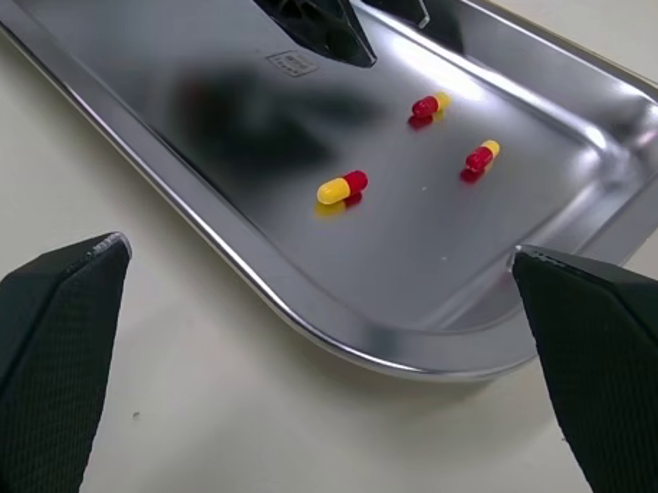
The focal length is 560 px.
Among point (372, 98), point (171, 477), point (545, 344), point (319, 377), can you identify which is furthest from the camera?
point (372, 98)

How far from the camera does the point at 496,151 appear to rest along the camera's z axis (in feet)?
0.733

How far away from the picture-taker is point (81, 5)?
0.815 feet

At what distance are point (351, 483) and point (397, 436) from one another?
17 millimetres

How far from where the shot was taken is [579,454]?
0.283 ft

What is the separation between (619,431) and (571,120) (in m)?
0.211

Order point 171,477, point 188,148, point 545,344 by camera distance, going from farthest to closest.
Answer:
point 188,148, point 171,477, point 545,344

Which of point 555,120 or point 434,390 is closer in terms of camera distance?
point 434,390

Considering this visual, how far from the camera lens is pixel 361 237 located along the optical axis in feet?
0.601

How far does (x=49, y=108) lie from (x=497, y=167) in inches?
6.78

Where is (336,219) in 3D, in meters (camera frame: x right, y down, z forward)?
(0.002, -0.009, 0.187)

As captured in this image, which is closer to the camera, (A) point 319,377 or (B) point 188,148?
(A) point 319,377

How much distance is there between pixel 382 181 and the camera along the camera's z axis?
20.6cm

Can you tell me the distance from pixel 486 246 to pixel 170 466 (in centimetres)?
12.2

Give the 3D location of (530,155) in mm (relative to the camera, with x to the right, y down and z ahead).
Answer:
(83, -37, 237)

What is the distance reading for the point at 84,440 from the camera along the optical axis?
7.8 centimetres

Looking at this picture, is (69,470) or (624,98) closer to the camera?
(69,470)

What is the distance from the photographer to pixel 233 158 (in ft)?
0.646

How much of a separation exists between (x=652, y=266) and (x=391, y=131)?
10.5 cm

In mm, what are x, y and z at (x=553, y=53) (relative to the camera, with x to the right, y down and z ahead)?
(102, -88, 259)

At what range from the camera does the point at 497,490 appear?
0.134 meters

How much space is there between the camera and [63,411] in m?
0.070

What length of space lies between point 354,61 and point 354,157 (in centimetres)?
3.9
